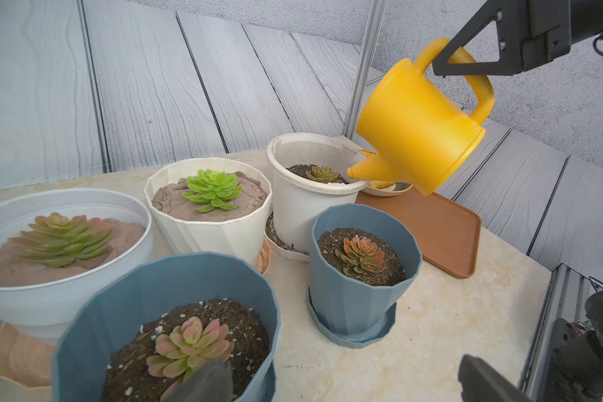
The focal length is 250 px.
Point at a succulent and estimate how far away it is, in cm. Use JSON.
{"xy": [62, 239], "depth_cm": 21.3}
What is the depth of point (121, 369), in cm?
19.0
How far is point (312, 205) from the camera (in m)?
0.357
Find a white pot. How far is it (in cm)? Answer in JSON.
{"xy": [303, 196], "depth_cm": 34.8}
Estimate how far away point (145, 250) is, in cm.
23.4
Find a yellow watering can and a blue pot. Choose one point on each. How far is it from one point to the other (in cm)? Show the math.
Yellow watering can: at (421, 132), depth ≈ 26.3 cm
Blue pot: at (183, 279), depth ≈ 22.4 cm
Offset across the image ≈ 26.8 cm
Depth offset = 26.3 - 22.4 = 3.9 cm
Straight-line distance = sqrt(offset across the image^2 + depth offset^2) = sqrt(26.8^2 + 3.9^2) = 27.1 cm
